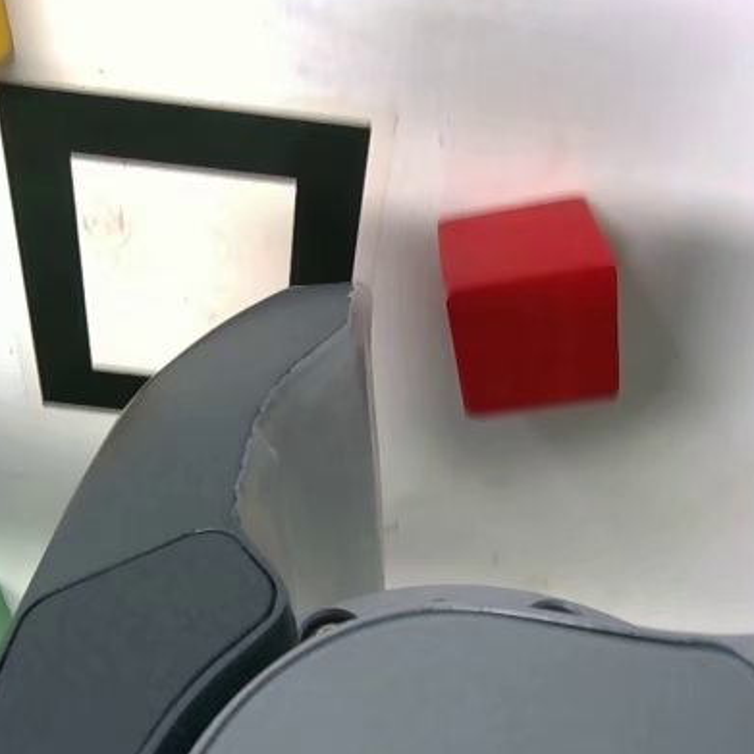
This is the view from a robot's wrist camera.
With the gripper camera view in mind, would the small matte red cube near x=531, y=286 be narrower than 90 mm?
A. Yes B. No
A. Yes

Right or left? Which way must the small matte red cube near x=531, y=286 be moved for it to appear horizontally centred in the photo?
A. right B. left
B. left

